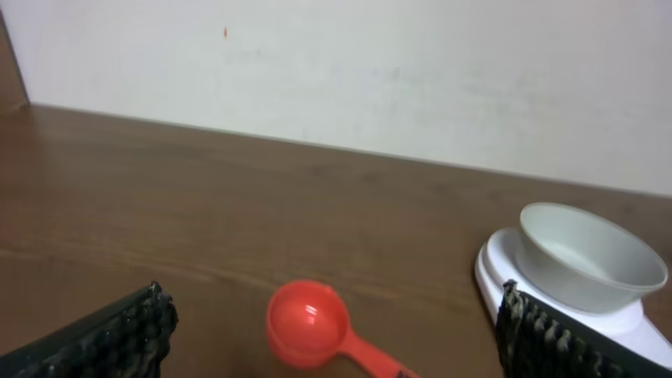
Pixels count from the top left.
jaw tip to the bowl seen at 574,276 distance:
26.4 cm.
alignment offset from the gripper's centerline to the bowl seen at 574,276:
Right 19.1 cm and down 11.1 cm.
